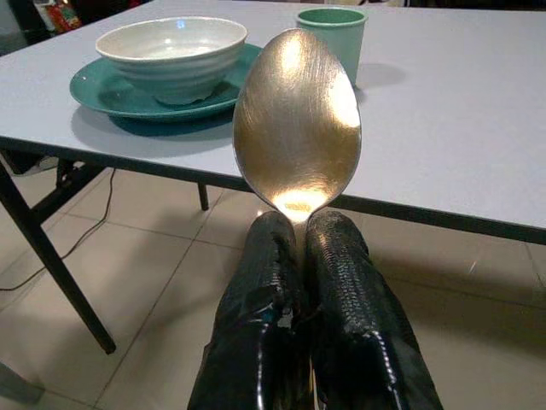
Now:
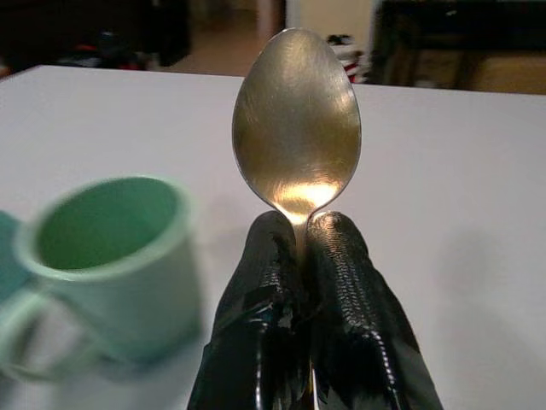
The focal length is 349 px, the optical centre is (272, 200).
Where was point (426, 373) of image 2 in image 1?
on the gripper
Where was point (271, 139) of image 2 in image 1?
moved
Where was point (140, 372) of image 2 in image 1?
hidden
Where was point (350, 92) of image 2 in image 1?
moved
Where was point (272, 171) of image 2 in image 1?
moved
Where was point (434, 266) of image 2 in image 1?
[484, 75]
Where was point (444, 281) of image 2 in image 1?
[491, 79]
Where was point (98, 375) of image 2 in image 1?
hidden
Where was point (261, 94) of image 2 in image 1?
moved
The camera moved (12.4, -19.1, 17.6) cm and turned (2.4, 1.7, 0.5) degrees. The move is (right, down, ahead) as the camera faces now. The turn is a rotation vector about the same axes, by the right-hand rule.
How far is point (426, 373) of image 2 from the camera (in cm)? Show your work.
Match in image 1: it moves with the camera, so can't triangulate
Depth: about 5.9 cm
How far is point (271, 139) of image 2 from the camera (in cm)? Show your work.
Match in image 1: it moved, so can't triangulate
Depth: about 11.3 cm
